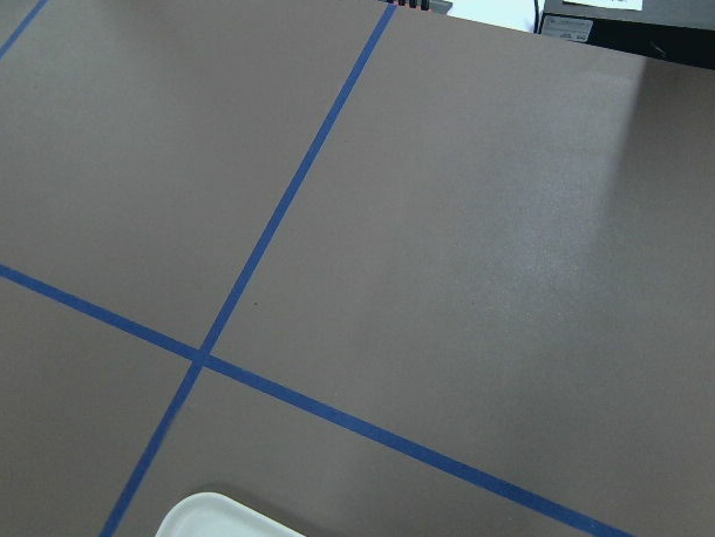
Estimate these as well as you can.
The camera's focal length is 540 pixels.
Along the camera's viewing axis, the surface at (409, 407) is 40 centimeters out.
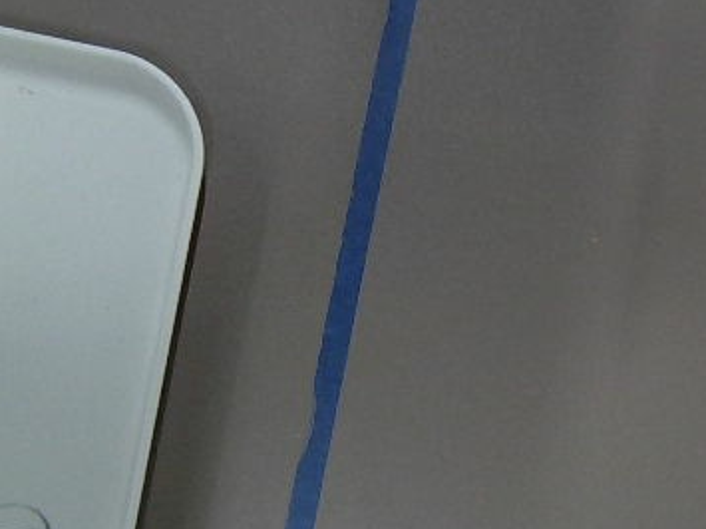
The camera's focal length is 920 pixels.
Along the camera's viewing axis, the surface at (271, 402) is 33 centimeters out.
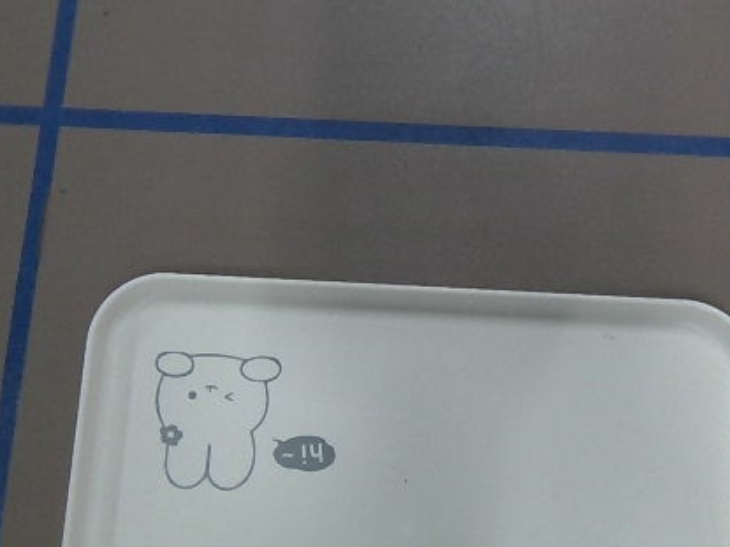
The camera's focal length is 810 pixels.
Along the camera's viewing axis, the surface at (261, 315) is 39 centimeters out.
